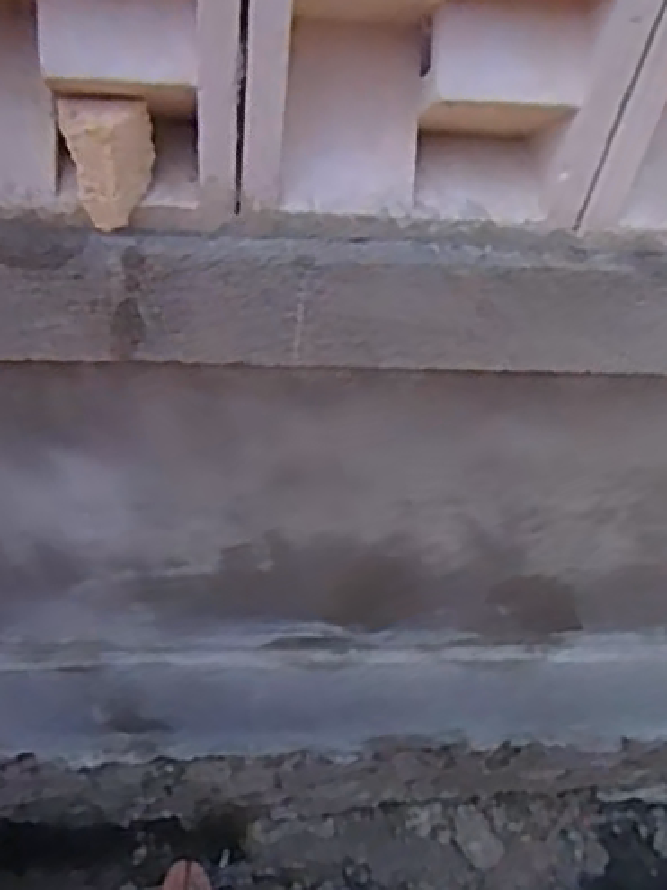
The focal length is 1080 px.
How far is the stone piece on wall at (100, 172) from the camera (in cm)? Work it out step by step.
Edge pixels: (105, 96), (105, 233)
Actual size: about 7.6 cm
Size in the image = 233 - 96 = 137 px
Depth = focal length * actual size / size in the image = 1080 * 7.6 / 137 = 59.9 cm
